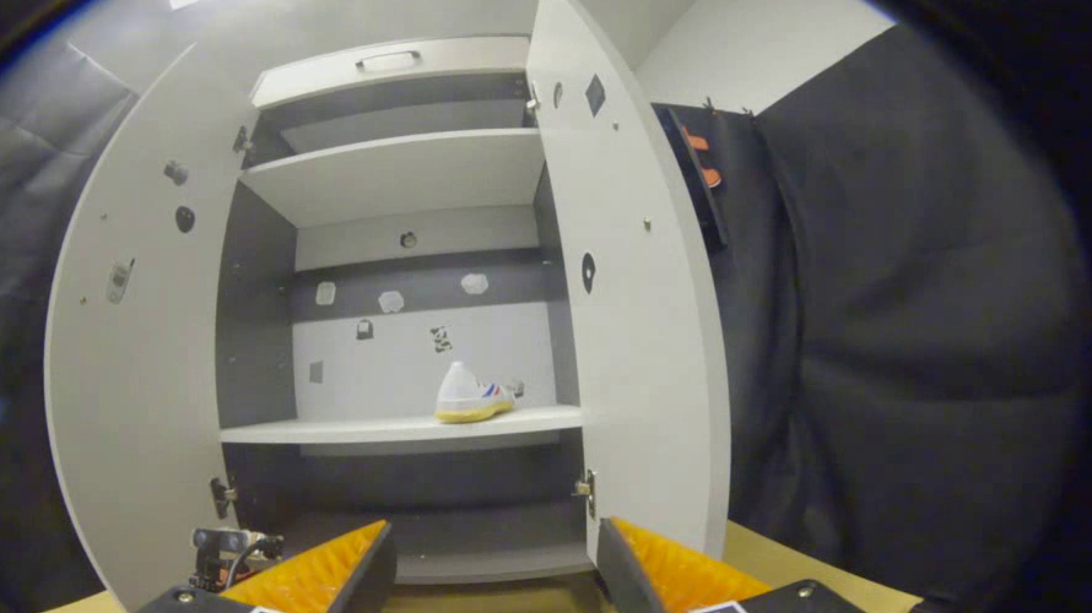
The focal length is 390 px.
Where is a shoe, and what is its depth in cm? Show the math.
Location: (472, 402)
Edges: (440, 386), (495, 413)
Apparent size = sqrt((495 - 440)**2 + (413 - 386)**2) = 61 px
Real size ~ 7.3 cm
Depth = focal length * real size / apparent size = 390 * 7.3 / 61 = 46.7 cm
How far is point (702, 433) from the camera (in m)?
0.187
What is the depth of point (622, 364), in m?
0.300
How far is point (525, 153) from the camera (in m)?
0.554
